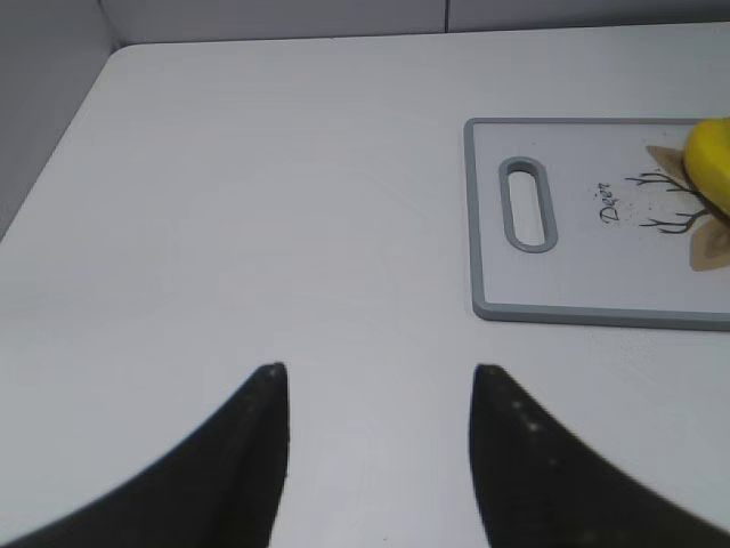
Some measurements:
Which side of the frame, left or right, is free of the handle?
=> left
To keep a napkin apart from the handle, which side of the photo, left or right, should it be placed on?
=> left
